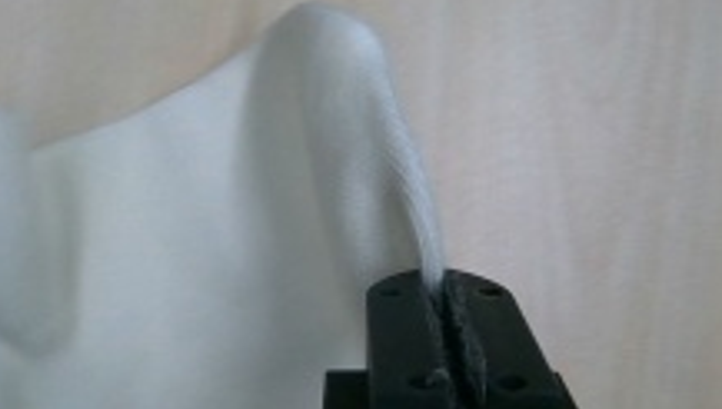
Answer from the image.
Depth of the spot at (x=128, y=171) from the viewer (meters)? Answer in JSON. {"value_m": 0.14}
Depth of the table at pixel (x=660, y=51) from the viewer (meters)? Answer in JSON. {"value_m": 0.17}
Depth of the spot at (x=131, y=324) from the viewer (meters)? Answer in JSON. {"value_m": 0.13}
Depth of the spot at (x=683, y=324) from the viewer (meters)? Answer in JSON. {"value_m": 0.15}
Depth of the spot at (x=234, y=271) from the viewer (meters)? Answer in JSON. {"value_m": 0.14}
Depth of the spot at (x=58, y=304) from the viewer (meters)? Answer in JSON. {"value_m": 0.13}
